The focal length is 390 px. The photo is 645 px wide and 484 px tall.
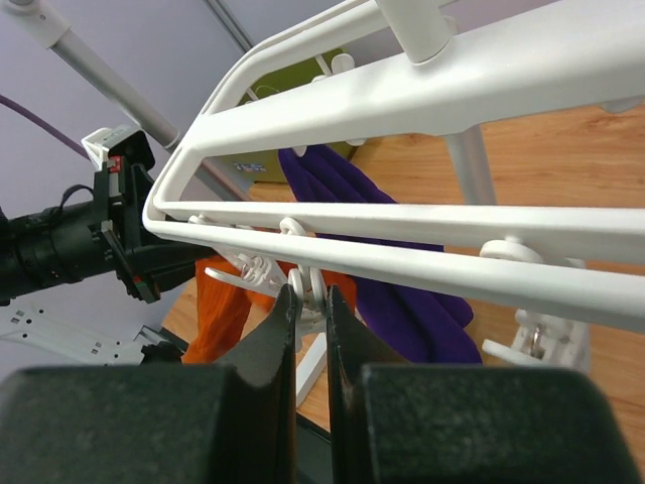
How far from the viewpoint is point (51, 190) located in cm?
75.3

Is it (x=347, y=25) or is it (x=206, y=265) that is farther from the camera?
(x=206, y=265)

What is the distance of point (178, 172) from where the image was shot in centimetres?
21.6

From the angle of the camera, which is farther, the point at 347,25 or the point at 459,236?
the point at 347,25

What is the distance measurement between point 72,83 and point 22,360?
21.42 inches

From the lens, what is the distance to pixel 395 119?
0.435ft

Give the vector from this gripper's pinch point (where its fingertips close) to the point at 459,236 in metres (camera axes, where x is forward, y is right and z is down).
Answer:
(-0.047, 0.038, -0.021)

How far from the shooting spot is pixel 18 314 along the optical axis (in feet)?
1.60

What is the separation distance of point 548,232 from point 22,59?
90.9cm

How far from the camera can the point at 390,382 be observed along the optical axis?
3.4 cm

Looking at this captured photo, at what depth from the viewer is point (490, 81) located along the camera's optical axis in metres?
0.11

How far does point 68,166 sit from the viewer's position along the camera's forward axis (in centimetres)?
76.9

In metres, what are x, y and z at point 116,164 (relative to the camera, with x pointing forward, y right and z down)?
(0.301, -0.156, -0.059)

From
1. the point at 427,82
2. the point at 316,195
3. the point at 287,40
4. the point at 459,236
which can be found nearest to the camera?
the point at 459,236

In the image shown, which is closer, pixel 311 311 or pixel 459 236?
pixel 459 236

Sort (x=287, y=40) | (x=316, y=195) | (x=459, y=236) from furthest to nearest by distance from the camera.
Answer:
1. (x=316, y=195)
2. (x=287, y=40)
3. (x=459, y=236)

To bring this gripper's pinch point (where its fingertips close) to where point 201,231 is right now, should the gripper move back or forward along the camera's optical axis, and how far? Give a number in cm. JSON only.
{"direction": "forward", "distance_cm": 2.3}

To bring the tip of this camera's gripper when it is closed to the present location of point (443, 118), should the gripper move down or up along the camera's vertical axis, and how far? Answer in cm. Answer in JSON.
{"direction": "up", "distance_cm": 5.8}

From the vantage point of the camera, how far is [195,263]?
0.28 metres

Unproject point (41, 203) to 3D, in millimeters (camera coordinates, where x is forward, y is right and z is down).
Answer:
(743, -532, -71)

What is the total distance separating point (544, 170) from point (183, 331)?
731 millimetres

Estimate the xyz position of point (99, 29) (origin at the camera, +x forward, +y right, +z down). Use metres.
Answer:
(0.782, -0.444, -0.427)

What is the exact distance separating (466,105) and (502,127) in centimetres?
62.3

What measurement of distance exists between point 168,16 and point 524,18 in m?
0.98

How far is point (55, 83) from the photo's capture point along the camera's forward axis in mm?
739

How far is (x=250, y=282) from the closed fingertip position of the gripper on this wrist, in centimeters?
6.1

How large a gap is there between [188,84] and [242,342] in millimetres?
976
